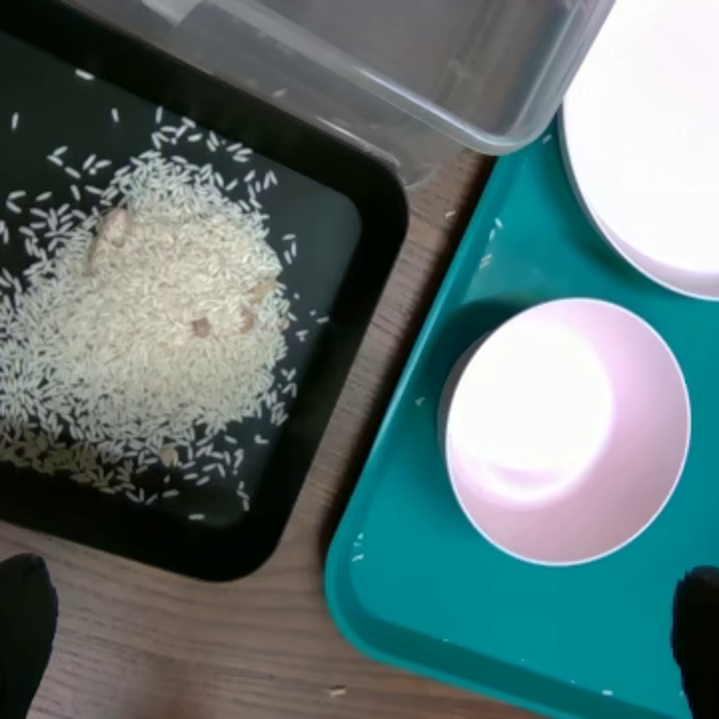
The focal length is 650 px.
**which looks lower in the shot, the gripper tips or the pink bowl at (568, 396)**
the gripper tips

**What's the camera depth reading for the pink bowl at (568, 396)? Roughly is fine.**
13 in

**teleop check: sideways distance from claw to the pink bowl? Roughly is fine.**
right by 4 in

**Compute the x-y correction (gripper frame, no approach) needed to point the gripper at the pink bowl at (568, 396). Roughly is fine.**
right by 4 in / down by 3 in

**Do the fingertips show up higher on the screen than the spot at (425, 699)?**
yes

